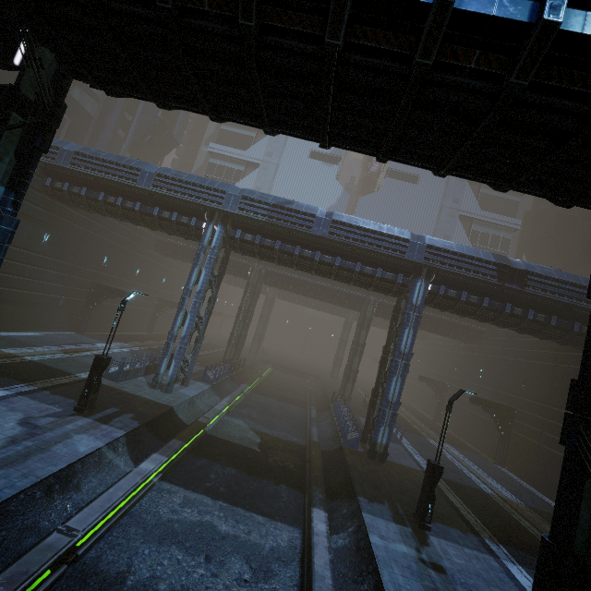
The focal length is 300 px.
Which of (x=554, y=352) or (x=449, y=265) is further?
(x=554, y=352)

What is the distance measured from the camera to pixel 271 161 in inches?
1847

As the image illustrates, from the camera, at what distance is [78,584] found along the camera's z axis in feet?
22.9

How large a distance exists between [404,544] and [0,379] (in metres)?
18.4

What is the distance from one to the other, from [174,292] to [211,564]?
131 ft

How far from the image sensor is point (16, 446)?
941cm

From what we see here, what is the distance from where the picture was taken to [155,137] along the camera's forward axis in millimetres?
44875

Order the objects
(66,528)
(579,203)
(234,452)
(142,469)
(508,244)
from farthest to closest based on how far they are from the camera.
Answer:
(508,244), (234,452), (142,469), (66,528), (579,203)

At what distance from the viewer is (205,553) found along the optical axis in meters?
8.85

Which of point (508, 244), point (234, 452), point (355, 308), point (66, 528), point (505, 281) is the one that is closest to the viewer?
point (66, 528)

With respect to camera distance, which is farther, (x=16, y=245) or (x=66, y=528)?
(x=16, y=245)

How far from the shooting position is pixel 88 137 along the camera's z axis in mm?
39688

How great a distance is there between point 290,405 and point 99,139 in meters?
42.4

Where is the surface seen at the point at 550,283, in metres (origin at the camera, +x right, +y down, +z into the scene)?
(15.15, -0.68, 17.53)

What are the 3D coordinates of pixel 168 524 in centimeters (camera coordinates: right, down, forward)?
(-409, 740, 952)

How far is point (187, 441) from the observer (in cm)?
1395

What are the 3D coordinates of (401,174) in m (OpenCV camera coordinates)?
(16.41, -18.85, 45.88)

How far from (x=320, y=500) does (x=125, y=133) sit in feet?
166

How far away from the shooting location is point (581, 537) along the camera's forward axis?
5309mm

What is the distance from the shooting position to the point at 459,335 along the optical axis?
3266cm

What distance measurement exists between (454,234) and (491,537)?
4011 centimetres

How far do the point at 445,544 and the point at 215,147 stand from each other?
173 ft

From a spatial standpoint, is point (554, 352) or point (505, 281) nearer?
point (505, 281)
